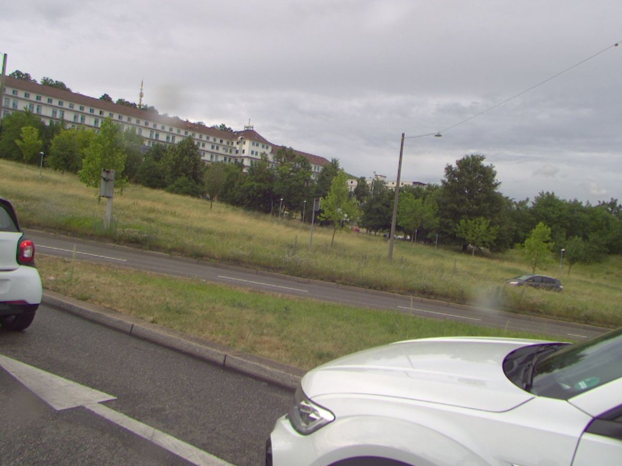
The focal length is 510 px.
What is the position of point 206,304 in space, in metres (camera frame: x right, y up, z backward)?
(-1.88, -1.25, -9.23)

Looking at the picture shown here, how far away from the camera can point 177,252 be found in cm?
2079

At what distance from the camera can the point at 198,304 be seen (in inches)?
345

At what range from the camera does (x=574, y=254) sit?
6909cm

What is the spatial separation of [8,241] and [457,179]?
75.7m

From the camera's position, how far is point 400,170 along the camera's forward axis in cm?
4264

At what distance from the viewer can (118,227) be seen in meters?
21.3

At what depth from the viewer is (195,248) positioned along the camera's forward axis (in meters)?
21.2

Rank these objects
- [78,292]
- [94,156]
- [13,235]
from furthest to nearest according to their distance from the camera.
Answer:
[94,156]
[78,292]
[13,235]

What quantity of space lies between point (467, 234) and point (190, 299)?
6858 cm

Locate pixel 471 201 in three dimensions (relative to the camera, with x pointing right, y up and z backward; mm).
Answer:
(23737, 4533, -74660)

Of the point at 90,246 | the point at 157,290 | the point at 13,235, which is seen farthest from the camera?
the point at 90,246

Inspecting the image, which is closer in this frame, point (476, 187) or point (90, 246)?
point (90, 246)

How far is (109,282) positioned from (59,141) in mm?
73953

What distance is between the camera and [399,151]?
42.7m

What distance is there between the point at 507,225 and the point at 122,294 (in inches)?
2855

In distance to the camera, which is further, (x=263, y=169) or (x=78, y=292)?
(x=263, y=169)

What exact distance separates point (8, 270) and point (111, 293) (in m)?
3.10

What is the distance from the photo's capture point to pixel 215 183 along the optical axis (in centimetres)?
6405

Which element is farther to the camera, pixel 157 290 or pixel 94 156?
pixel 94 156

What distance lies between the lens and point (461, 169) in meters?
78.4

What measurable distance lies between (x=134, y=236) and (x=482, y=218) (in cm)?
5590

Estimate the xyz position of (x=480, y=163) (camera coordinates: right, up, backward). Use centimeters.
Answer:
(2520, 1000, -7530)
